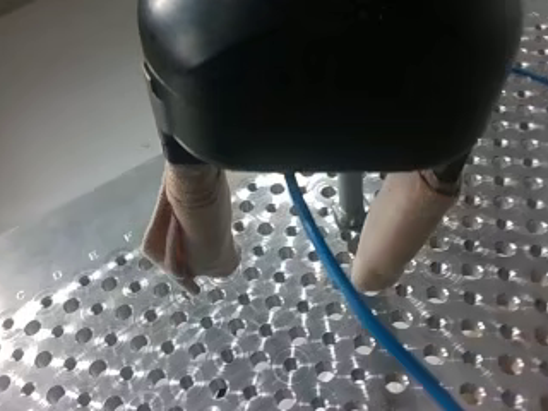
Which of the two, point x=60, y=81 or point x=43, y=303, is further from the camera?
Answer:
Point x=60, y=81
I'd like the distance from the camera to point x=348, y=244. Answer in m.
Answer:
Approx. 0.252 m
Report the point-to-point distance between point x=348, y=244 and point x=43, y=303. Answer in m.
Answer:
Approx. 0.153 m
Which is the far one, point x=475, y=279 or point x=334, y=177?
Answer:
Point x=334, y=177
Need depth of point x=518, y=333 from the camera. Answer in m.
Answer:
Approx. 0.211 m
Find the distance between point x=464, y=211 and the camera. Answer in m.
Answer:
Approx. 0.255 m
